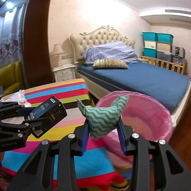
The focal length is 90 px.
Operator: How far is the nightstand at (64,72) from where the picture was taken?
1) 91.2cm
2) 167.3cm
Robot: 2
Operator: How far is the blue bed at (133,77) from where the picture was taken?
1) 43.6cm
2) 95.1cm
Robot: 2
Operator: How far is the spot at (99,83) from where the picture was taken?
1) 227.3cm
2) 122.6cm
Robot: 2
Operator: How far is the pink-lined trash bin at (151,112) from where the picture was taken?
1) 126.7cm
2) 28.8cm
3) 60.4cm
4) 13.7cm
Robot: 2
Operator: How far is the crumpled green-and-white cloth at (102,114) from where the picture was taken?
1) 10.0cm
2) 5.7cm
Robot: 1
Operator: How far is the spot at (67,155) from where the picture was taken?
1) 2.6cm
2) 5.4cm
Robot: 2
